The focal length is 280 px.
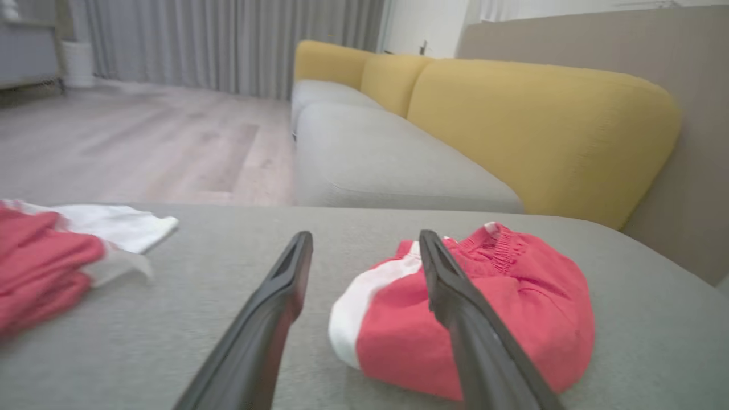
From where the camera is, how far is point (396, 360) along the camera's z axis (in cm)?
16.5

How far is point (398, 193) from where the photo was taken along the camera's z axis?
617mm

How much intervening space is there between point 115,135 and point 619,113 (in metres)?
2.172

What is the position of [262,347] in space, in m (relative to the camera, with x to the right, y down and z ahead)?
(-0.024, 0.030, 0.063)

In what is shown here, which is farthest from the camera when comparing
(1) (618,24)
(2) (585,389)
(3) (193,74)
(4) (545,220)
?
(3) (193,74)

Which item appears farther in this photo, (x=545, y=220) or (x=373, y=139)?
(x=373, y=139)

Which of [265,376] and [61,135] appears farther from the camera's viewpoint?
[61,135]

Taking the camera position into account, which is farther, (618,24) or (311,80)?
(311,80)

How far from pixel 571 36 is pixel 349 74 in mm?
1931

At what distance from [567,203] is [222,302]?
80.9cm

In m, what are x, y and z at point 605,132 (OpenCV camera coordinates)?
(0.557, -0.197, 0.626)

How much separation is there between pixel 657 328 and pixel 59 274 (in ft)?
1.856

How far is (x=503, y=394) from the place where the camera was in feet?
0.185

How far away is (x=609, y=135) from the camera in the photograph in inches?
24.60

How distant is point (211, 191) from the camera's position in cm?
116.0

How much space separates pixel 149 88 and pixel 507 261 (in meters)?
3.592

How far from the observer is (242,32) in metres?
2.956

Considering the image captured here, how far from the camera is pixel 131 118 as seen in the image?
1802 millimetres

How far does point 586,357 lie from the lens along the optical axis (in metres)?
0.207

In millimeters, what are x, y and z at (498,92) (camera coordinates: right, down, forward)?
(450, -420, 926)

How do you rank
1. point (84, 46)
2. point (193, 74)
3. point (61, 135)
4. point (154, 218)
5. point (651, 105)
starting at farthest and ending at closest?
point (193, 74), point (84, 46), point (61, 135), point (651, 105), point (154, 218)

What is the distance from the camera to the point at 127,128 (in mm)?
1606

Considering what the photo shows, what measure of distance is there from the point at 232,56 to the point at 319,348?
369.3cm
